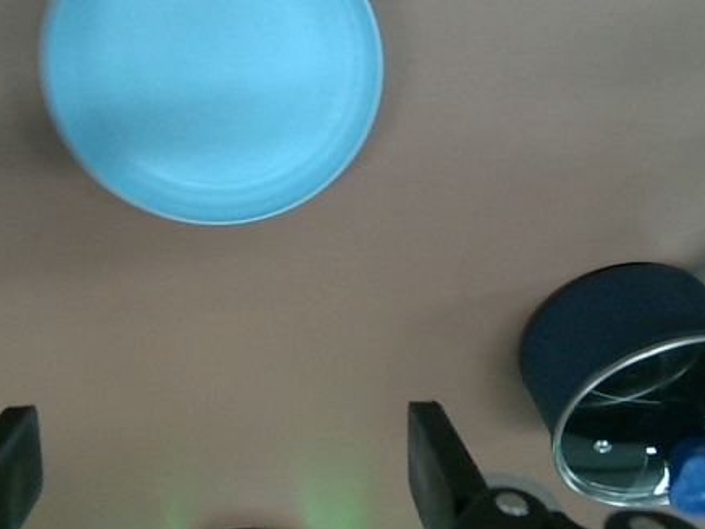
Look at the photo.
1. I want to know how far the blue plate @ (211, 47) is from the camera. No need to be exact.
Roughly 387 mm from the viewpoint.
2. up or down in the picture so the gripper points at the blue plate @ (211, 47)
The answer is up.
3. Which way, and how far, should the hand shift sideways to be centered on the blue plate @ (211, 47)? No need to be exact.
Around 22 mm to the left.
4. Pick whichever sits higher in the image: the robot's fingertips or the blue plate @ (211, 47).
The blue plate @ (211, 47) is higher in the image.
